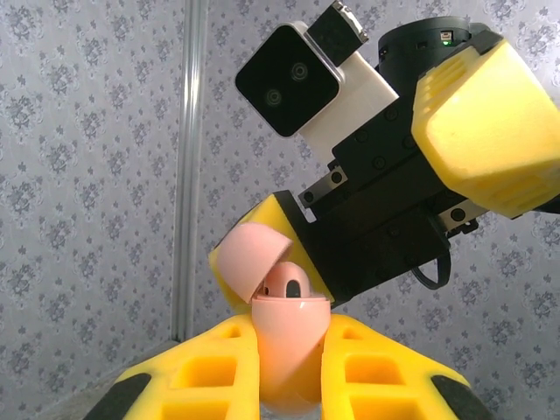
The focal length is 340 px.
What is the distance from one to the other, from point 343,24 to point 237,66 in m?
0.719

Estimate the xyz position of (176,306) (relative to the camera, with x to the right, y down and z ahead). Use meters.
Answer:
(-0.279, 0.248, 0.883)

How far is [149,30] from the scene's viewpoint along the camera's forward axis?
2.398 feet

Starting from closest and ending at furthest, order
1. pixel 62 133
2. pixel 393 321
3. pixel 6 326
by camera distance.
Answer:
1. pixel 6 326
2. pixel 62 133
3. pixel 393 321

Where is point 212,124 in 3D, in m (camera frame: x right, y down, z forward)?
(-0.178, -0.212, 0.846)

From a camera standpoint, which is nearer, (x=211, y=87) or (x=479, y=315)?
(x=479, y=315)

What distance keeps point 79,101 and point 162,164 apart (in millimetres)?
232

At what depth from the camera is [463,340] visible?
651 millimetres

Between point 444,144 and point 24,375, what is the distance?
72.3 cm

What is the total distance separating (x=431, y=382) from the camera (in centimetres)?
6.1

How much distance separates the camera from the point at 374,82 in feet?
0.532

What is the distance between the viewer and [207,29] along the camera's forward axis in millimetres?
835

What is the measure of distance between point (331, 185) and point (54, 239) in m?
0.582

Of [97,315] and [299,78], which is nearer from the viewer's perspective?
[299,78]

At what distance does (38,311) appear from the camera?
22.30 inches

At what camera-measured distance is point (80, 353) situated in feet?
2.113

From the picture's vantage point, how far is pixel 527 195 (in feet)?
0.294

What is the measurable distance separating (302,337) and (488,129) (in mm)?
63

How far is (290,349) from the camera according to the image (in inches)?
3.07

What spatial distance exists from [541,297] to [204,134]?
781 mm

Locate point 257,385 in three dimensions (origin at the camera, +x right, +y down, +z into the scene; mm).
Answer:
(-5, 32, 62)

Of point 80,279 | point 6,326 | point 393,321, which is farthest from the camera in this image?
point 393,321

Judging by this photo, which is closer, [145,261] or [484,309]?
[484,309]
